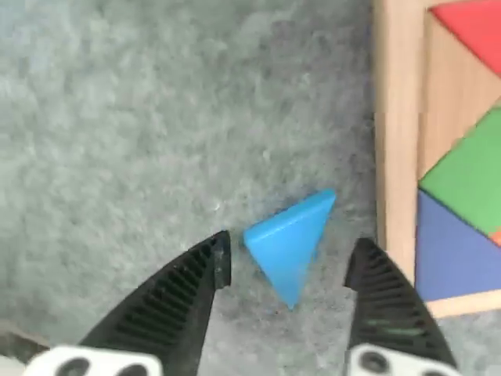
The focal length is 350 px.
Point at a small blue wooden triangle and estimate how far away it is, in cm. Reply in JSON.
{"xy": [287, 252], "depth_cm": 12.1}
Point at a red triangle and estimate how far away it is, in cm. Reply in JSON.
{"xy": [470, 23], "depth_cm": 9.3}
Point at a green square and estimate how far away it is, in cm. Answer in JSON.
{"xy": [470, 180], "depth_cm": 11.3}
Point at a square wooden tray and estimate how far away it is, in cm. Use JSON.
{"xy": [395, 117], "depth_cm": 10.4}
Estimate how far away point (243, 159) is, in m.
0.114
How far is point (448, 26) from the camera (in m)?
0.093
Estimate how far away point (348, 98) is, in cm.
10.8
